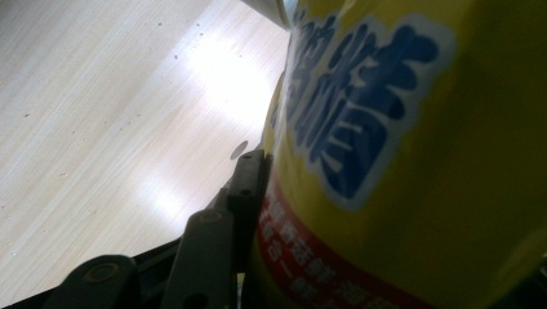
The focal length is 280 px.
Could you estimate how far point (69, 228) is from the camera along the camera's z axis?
0.988 feet

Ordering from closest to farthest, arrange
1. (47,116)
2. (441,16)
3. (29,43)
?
1. (441,16)
2. (29,43)
3. (47,116)

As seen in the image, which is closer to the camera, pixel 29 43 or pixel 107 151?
pixel 29 43

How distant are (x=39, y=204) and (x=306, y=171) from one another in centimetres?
28.2

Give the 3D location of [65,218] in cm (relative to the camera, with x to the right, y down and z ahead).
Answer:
(-21.2, 6.5, 28.4)

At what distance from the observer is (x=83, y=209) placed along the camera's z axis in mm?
299

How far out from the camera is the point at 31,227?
256 millimetres

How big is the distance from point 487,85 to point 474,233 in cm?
2.6

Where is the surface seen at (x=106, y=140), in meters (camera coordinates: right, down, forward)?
(-0.151, -0.012, 0.252)

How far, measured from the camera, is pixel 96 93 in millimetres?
207

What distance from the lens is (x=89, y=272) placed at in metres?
0.064

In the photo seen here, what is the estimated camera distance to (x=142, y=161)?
12.79 inches

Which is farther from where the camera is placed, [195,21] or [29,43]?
[195,21]

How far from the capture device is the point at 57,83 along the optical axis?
17.8 cm

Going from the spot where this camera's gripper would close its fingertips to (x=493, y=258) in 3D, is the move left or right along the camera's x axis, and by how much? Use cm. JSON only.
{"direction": "right", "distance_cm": 3.2}

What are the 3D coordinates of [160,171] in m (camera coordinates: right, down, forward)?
(-0.151, 0.024, 0.377)

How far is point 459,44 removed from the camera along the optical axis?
0.044 m

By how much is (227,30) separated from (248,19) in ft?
0.097

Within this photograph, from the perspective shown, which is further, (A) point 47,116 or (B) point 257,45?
(B) point 257,45

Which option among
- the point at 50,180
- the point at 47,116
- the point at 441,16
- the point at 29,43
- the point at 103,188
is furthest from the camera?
the point at 103,188

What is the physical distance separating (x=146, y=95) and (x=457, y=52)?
0.835 ft

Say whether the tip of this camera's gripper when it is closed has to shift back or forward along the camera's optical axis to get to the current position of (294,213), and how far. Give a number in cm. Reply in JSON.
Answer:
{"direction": "back", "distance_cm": 4.9}

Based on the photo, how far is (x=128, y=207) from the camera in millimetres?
365

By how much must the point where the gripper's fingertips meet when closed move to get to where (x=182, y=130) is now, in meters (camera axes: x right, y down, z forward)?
(-0.120, -0.036, 0.233)

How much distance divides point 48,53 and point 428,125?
0.661 feet

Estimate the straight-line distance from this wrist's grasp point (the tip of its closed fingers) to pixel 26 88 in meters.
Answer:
0.171

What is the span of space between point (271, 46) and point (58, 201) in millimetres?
293
